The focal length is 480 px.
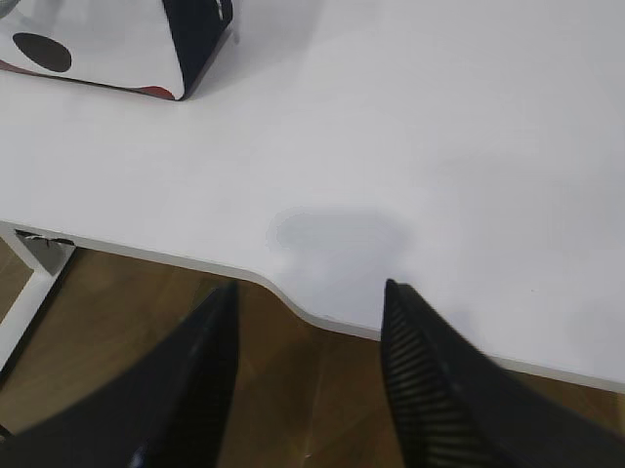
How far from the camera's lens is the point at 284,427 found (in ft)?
3.44

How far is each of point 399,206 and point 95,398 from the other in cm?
32.1

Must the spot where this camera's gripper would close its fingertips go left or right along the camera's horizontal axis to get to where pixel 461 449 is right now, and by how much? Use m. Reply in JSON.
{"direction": "right", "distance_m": 0.022}

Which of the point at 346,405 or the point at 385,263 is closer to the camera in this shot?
the point at 385,263

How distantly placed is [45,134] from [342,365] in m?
0.88

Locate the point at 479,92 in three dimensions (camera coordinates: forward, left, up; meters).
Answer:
(0.455, -0.155, 0.117)

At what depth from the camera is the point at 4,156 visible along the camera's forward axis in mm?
403

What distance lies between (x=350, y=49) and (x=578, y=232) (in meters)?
0.28

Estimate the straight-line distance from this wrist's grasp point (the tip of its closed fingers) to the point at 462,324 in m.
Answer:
0.23

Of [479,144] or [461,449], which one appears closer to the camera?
[461,449]

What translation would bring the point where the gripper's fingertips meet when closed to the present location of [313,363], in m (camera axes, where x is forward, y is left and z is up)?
(1.008, 0.001, -0.322)

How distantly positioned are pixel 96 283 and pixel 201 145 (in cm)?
98.0

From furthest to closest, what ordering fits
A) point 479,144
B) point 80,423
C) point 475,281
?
point 479,144, point 475,281, point 80,423

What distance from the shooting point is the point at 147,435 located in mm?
63

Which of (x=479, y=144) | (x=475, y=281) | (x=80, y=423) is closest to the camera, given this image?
(x=80, y=423)

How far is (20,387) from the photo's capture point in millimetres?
1090

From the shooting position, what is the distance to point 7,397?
107.8 cm

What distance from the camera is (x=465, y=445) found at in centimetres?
6.6

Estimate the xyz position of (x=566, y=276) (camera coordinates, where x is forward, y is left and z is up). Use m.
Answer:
(0.340, -0.178, -0.043)

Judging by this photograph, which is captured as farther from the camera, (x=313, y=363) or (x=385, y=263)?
(x=313, y=363)

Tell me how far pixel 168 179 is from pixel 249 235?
0.09 m

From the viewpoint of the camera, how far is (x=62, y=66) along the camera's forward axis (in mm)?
432

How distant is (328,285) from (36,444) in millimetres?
280

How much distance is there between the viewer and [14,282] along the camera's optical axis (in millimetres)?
1235

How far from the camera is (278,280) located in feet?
1.11

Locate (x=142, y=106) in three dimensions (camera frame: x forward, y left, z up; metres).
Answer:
(0.442, 0.159, 0.100)

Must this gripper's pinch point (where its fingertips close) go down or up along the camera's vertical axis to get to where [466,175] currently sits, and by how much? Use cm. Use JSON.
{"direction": "up", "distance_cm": 5.9}
